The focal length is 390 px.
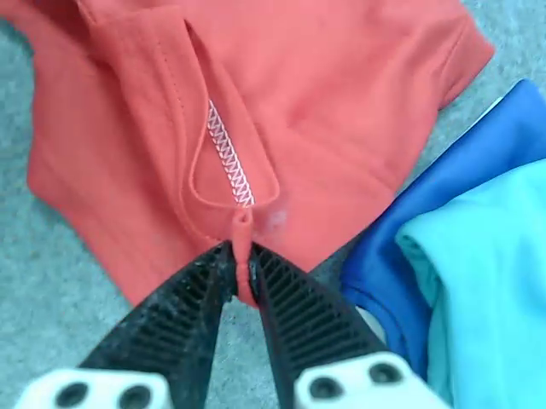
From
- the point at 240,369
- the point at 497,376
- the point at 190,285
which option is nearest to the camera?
the point at 190,285

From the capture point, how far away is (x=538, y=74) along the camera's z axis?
9.25 inches

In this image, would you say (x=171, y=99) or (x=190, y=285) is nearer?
(x=190, y=285)

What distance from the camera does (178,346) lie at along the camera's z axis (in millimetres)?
88

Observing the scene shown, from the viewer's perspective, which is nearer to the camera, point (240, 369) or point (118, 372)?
point (118, 372)

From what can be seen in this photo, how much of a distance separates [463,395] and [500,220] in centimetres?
7.3

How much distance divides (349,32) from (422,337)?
0.472ft

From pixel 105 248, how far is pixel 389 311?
0.126 metres

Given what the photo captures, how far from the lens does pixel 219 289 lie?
4.58 inches

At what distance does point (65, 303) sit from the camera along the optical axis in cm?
17.8

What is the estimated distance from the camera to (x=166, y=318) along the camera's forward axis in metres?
0.095

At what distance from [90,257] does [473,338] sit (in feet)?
0.547

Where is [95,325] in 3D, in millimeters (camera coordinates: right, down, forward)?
(-81, 58, 182)

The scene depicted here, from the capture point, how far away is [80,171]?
0.163 meters

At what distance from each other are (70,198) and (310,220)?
102 mm

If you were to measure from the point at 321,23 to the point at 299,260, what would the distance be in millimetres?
110

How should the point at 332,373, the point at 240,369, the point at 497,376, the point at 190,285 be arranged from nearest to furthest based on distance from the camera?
1. the point at 332,373
2. the point at 190,285
3. the point at 497,376
4. the point at 240,369

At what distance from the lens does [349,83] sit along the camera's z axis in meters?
0.177

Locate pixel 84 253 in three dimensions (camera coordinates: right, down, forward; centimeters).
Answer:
(-8.4, 2.4, 17.7)

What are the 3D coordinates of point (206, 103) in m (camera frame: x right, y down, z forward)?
(-0.025, -0.039, 0.157)

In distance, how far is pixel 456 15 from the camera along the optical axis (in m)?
0.183

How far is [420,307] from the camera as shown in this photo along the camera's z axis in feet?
0.574

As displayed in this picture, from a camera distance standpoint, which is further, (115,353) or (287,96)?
(287,96)
